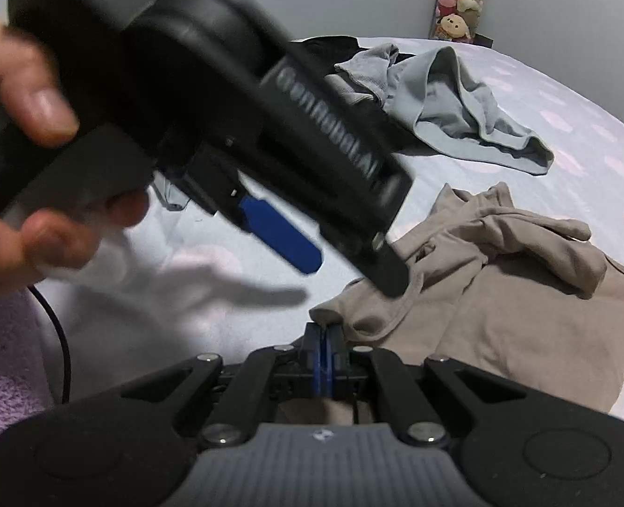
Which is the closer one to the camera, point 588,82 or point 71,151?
point 71,151

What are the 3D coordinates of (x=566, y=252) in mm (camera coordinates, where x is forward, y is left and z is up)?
(195, -176, 0)

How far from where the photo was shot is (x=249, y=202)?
0.564ft

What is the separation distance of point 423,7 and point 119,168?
2.166 meters

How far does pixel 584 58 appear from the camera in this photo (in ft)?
3.727

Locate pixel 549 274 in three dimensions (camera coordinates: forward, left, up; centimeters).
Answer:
(21.0, -17.1, -1.6)

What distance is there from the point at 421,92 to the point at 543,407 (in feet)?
1.228

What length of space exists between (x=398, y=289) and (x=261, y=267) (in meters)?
0.123

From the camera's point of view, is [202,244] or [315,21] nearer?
[202,244]

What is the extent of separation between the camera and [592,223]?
31.1 cm

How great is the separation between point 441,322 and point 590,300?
124 mm

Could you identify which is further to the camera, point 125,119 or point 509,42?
point 509,42

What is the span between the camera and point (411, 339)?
0.174 meters

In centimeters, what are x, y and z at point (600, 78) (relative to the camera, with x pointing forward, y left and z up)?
(110.6, -141.0, 86.1)

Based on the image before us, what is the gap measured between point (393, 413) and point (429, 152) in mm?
356

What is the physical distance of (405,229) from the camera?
0.279m

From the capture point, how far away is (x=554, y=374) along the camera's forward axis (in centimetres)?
16.5

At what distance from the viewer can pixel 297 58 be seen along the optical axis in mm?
71

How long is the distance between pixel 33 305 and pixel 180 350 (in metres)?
0.131

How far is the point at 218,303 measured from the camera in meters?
0.222

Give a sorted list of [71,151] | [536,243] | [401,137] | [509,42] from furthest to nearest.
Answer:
1. [509,42]
2. [401,137]
3. [536,243]
4. [71,151]

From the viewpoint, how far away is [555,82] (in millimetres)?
795

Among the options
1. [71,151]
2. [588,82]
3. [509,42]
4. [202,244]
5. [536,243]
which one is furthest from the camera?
[509,42]
